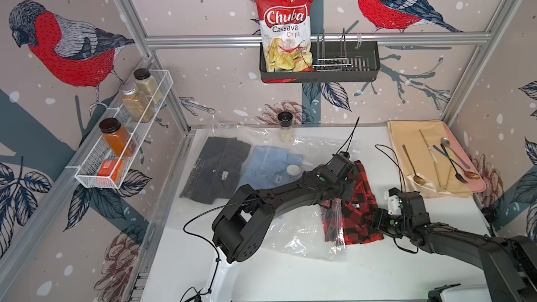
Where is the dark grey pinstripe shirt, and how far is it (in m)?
(215, 173), 1.032 m
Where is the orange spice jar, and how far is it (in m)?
(116, 135), 0.669 m
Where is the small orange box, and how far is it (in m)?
(106, 169), 0.681 m
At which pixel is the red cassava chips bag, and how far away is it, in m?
(285, 17), 0.830 m
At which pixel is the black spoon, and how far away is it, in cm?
(461, 178), 104.2 cm
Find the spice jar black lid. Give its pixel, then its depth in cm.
(146, 84), 82.1 cm
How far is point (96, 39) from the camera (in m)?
0.769
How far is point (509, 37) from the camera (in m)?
0.912
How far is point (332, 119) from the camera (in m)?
1.270
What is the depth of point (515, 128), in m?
0.874
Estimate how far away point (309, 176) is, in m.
0.702
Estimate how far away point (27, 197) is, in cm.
56.7
